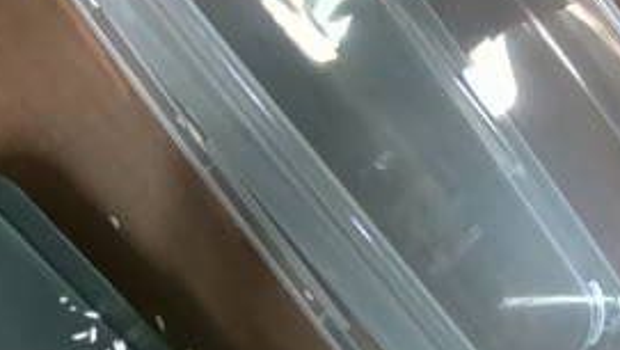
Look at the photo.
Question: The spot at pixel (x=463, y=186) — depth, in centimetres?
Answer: 36.9 centimeters

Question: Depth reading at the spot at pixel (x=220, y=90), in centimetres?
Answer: 24.4 centimeters

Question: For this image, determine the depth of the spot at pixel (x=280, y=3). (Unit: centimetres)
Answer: 34.9 centimeters

